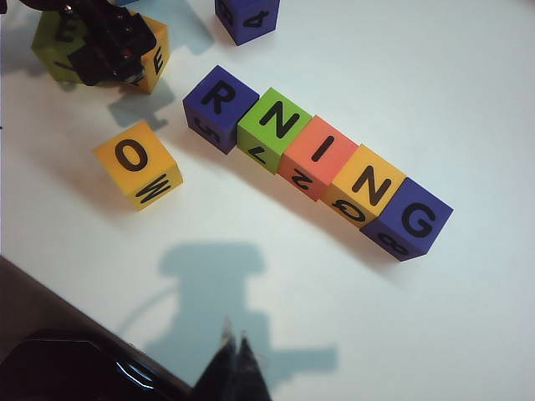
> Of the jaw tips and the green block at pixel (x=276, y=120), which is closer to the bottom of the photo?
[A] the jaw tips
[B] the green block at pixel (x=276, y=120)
[A]
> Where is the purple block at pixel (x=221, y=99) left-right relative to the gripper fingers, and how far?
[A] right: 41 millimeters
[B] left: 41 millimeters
[B]
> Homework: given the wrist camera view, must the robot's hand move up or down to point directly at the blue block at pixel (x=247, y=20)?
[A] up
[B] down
[A]
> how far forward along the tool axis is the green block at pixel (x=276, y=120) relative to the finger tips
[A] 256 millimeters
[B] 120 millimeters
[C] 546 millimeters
[A]
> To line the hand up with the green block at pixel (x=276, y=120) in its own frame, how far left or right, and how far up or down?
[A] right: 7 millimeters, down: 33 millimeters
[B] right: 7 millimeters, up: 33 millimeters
[A]
